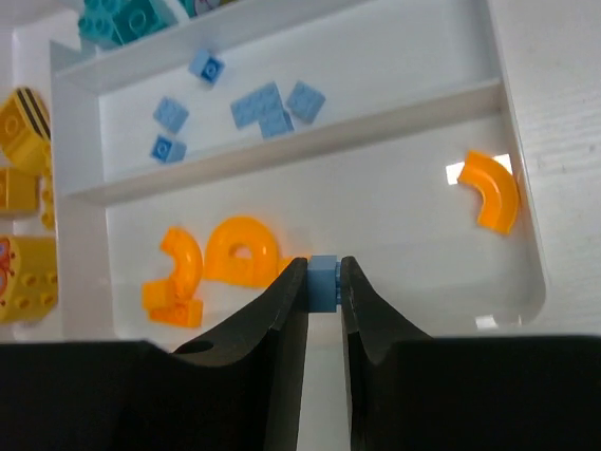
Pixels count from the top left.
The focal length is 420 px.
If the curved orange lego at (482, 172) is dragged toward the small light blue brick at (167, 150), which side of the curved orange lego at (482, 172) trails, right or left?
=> right
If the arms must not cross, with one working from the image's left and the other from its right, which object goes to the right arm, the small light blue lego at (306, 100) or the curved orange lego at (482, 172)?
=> the curved orange lego
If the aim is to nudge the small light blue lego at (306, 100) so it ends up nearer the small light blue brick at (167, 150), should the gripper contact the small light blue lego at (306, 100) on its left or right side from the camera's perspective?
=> right
